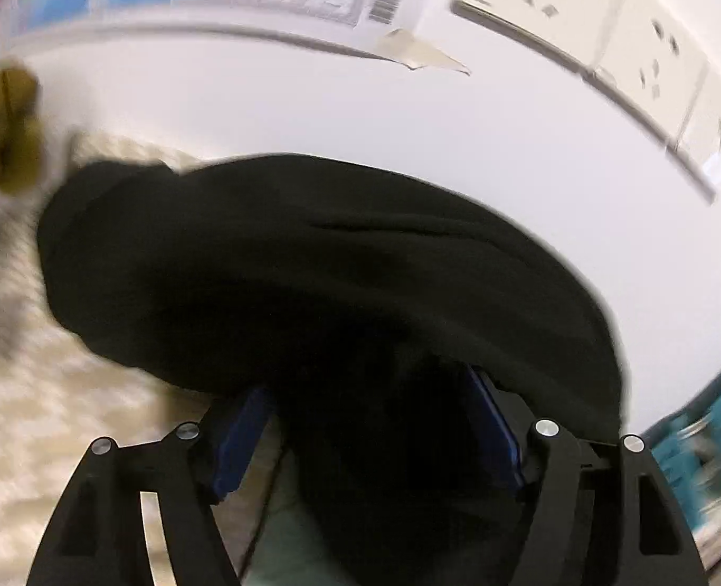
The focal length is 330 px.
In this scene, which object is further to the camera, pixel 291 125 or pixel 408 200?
pixel 291 125

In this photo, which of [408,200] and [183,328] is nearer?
[183,328]

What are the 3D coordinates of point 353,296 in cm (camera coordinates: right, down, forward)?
(-0.2, 0.1, 11.6)

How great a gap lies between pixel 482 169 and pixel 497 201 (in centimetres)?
2.5

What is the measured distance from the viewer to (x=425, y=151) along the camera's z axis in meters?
0.18

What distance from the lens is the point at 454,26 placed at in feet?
0.42

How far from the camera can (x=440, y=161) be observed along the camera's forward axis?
0.608ft

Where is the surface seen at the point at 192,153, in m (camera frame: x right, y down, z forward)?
(-0.122, -0.100, 0.197)

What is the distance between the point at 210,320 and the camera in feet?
0.37

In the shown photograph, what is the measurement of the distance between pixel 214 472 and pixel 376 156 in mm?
186

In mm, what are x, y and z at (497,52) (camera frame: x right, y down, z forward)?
(77, -135, 134)

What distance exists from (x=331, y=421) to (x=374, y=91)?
0.572 feet

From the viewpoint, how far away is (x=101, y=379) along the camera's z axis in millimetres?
106

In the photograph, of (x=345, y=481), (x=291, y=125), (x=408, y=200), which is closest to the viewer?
(x=345, y=481)

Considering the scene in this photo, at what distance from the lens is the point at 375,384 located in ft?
0.38

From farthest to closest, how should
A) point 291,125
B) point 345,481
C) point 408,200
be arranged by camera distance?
point 291,125 → point 408,200 → point 345,481

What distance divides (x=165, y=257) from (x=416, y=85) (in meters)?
0.16

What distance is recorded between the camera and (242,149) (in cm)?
20.0

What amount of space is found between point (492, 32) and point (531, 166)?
8.7cm

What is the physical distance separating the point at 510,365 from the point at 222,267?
118mm

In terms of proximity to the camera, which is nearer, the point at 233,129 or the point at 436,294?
the point at 436,294

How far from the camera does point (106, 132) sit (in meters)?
0.19

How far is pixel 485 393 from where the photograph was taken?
0.09 meters
